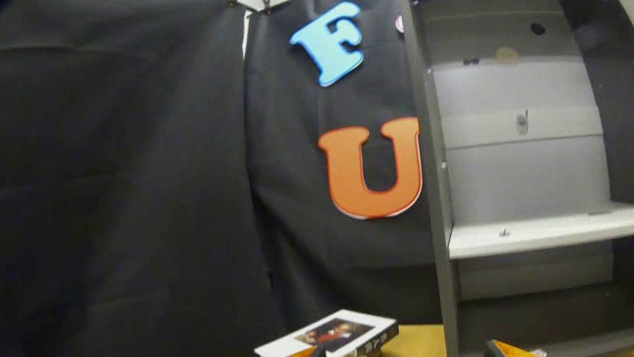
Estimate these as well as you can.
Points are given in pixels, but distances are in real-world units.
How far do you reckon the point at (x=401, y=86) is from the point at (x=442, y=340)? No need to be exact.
~79 cm
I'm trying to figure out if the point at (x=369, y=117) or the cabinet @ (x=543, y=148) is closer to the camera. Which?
The cabinet @ (x=543, y=148)
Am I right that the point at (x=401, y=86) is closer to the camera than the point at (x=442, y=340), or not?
No
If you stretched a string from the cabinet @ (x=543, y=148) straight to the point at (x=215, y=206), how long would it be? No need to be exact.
~84 cm
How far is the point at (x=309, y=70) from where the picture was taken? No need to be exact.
~99 cm
